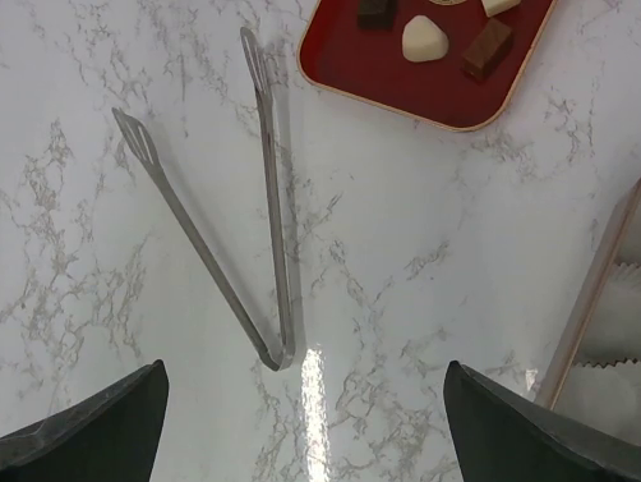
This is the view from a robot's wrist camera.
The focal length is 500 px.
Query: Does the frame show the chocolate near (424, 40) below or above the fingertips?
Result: above
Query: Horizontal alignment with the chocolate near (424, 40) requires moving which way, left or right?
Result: right
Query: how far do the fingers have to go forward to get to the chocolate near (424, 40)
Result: 30.1 centimetres
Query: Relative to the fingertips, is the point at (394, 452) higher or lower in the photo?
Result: lower
